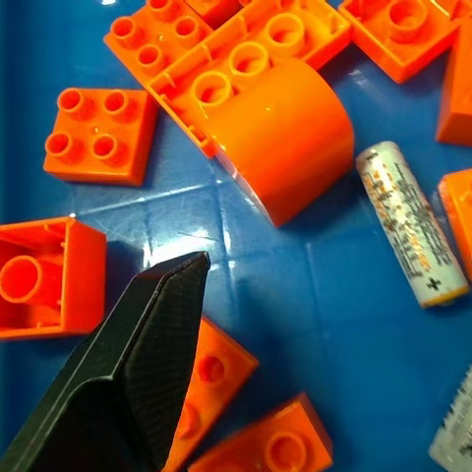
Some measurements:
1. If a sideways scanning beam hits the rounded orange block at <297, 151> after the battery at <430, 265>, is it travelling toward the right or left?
left
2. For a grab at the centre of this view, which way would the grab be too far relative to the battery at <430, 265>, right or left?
left
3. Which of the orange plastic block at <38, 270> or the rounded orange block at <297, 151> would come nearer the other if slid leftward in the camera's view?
the rounded orange block
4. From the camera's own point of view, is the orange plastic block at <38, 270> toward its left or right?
left
